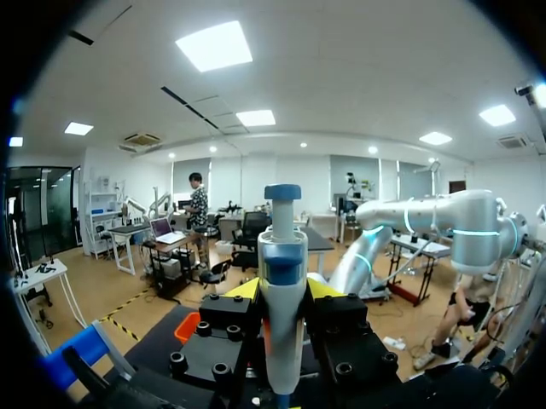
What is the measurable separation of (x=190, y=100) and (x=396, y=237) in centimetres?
349.0

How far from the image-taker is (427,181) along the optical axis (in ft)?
15.587

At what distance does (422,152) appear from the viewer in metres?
3.465

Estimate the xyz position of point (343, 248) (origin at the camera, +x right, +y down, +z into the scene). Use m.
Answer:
(1.511, 0.863, 4.250)

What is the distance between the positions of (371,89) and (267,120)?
1.796 m

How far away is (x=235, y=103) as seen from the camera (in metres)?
2.228

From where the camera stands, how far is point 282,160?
508.2 centimetres

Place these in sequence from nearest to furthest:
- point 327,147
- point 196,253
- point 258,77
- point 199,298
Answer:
point 258,77 → point 199,298 → point 196,253 → point 327,147

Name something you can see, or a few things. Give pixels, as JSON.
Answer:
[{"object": "pipette", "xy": [281, 248]}]

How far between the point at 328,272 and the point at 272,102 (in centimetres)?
284.1

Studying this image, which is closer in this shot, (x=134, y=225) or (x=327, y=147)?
(x=134, y=225)

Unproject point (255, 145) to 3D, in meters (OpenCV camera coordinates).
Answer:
(-0.660, -1.696, 4.250)

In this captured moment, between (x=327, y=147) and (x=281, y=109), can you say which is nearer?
(x=281, y=109)

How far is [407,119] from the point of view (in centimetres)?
220.7

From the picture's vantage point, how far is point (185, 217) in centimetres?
470.6

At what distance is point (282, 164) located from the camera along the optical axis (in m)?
5.091

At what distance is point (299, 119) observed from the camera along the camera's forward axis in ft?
9.589

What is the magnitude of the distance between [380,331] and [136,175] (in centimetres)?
617.8
